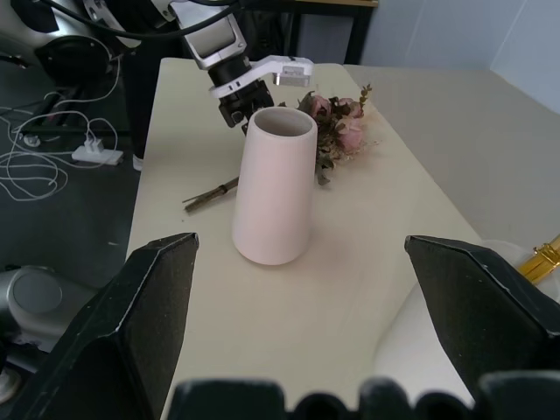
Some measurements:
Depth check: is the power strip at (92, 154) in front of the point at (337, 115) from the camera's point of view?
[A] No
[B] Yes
[A] No
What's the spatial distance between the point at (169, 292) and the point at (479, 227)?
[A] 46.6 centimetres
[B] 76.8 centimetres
[A] 46.6 centimetres
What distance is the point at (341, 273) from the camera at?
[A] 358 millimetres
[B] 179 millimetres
[A] 358 millimetres
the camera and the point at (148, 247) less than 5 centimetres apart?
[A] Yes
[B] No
[B] No
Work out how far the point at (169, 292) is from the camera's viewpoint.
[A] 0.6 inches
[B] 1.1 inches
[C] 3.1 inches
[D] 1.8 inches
[C] 3.1 inches
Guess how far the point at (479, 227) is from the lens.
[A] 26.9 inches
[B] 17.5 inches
[B] 17.5 inches
